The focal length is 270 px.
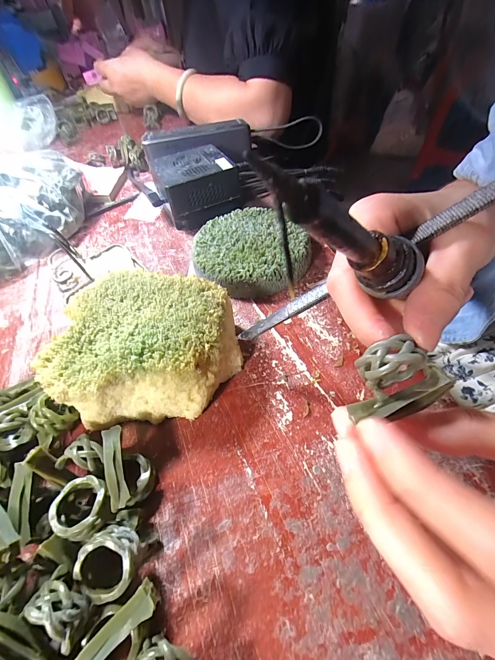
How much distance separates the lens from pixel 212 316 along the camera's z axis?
167 millimetres

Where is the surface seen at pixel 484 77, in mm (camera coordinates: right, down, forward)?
(1054, -1122, 1210)

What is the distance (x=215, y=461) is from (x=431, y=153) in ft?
6.284

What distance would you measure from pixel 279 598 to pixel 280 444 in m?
0.064

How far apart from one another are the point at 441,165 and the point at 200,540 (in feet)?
6.705

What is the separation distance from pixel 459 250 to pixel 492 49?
72.41 inches

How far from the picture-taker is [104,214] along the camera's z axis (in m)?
0.331

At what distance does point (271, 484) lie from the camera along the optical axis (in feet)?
0.476

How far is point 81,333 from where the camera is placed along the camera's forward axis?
0.166 metres

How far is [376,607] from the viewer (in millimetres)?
114

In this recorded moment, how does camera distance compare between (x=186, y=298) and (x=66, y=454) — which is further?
(x=186, y=298)

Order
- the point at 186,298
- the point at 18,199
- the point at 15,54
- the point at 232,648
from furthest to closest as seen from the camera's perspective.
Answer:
the point at 15,54 > the point at 18,199 > the point at 186,298 > the point at 232,648

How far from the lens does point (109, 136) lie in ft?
1.674

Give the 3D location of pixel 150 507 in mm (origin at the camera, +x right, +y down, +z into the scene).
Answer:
(-51, 93, 142)

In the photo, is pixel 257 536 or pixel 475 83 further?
pixel 475 83

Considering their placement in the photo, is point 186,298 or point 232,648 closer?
point 232,648

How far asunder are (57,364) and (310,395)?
0.149 meters

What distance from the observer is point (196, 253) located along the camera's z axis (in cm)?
23.8

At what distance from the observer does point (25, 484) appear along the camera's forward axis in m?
0.133

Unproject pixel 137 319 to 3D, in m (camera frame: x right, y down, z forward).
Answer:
(-0.068, -0.007, 0.169)

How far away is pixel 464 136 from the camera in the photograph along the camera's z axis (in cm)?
142.6

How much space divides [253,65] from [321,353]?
1.461 ft

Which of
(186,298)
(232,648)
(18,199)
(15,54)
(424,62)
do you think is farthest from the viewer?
(424,62)
